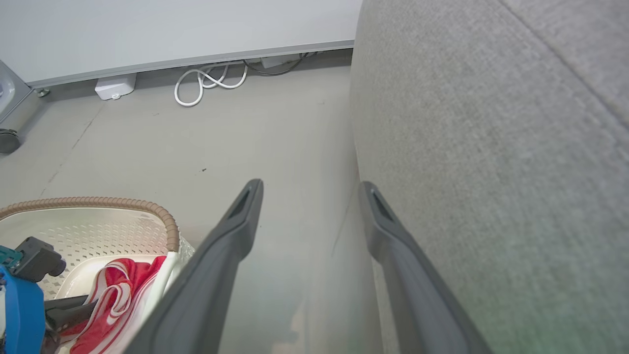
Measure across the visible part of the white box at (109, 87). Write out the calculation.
Actual span ≈ 9.8 cm
Endpoints: (95, 90), (134, 84)
Span in pixels = √((134 − 95)² + (90 − 84)²) = 39 px
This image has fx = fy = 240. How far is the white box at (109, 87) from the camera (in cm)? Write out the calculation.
Distance = focal length × actual span / span in pixels = 240 × 9.8 / 39 = 60.3 cm
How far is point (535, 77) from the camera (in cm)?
8.2
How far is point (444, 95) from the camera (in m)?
0.122
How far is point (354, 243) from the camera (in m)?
0.378
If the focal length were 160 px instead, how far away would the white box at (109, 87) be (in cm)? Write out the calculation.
Distance = focal length × actual span / span in pixels = 160 × 9.8 / 39 = 40.2 cm
